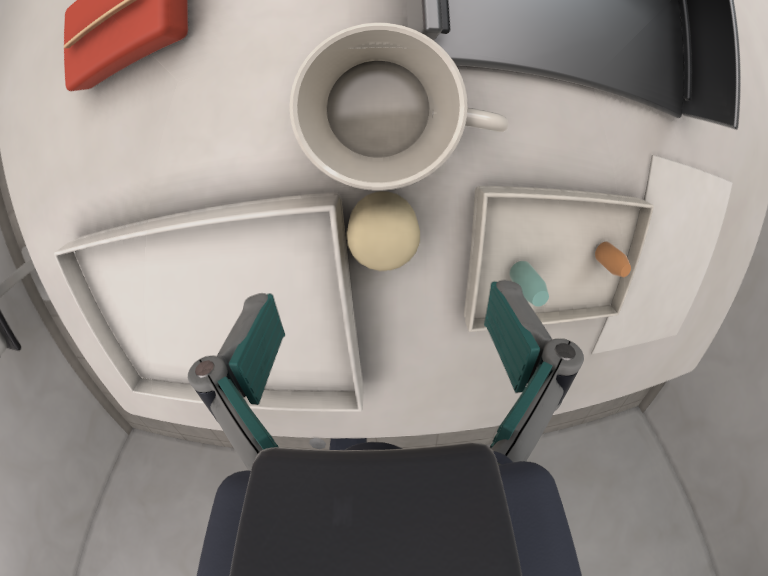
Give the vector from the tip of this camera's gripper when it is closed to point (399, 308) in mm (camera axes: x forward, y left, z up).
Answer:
(174, -16, -11)

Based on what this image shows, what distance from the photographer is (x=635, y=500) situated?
1.238m

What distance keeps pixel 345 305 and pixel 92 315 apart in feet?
1.162

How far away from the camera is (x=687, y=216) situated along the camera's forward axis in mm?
244

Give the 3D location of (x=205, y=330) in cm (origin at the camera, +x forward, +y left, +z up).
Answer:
(30.4, 20.3, -4.8)

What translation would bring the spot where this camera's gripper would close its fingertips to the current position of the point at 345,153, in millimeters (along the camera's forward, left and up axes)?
(63, 26, 104)

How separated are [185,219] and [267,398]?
235 mm

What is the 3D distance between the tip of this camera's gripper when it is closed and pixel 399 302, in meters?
0.171

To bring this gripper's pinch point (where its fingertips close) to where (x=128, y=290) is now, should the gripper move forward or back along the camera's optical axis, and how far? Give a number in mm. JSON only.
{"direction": "forward", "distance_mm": 137}

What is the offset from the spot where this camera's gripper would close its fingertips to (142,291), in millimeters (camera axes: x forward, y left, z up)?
(138, 277, 5)

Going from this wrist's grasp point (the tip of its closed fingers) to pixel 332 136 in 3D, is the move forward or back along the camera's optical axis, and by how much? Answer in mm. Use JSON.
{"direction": "forward", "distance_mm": 68}

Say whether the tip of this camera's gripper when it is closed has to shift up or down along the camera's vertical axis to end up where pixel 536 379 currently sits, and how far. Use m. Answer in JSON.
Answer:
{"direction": "down", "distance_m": 0.018}

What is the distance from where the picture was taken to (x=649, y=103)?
17.6cm

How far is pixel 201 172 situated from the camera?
0.226 metres

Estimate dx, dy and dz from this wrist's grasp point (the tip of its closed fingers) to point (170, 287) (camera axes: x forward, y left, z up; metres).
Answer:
(0.136, 0.228, 0.010)

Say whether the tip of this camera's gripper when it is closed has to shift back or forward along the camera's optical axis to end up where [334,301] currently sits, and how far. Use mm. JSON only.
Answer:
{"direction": "forward", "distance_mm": 149}

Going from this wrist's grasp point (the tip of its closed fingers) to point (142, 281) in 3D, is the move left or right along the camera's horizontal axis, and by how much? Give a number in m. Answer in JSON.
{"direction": "left", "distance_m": 0.269}

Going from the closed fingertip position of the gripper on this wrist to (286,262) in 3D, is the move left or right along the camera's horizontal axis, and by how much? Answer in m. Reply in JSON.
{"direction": "left", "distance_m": 0.086}

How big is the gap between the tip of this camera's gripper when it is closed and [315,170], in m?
0.154

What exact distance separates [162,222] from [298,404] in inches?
9.86
